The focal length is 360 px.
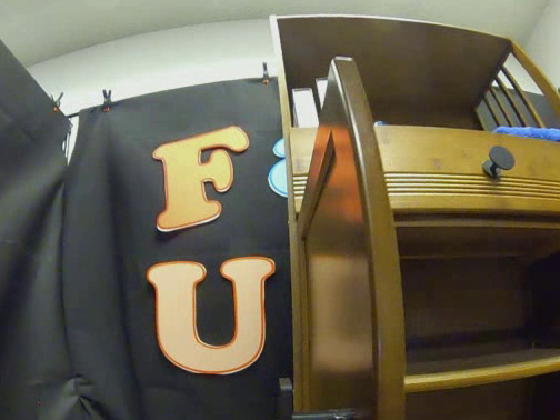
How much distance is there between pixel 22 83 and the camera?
2.408 ft

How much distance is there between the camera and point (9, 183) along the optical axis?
26.48 inches

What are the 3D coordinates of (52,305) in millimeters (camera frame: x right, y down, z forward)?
(-552, 236, 706)

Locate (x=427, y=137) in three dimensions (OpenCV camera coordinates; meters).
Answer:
(0.207, -0.126, 0.470)

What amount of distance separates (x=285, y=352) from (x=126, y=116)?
37.44 inches

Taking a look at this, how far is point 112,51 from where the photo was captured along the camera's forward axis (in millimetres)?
1360

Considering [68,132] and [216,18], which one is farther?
[216,18]

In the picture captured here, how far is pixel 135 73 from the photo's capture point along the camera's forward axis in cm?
125.0

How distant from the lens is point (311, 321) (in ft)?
1.147

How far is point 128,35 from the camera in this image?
4.823 feet

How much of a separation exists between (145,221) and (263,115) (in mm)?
464

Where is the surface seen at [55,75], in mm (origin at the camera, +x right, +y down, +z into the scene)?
(-1027, -821, 1366)

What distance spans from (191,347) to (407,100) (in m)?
0.934

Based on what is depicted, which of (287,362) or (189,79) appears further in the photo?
(189,79)

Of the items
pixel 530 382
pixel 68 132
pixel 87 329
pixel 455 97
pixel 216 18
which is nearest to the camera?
pixel 530 382

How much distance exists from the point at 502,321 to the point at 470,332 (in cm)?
9.3

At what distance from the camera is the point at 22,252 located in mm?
670

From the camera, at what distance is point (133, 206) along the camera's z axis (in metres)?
0.911

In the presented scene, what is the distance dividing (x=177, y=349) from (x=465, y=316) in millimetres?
688

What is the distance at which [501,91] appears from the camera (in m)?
0.778

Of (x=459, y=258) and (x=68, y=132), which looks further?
(x=68, y=132)

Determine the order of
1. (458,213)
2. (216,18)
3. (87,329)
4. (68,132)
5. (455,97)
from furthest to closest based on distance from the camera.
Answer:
(216,18)
(68,132)
(455,97)
(87,329)
(458,213)

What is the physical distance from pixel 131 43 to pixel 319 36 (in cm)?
105.9
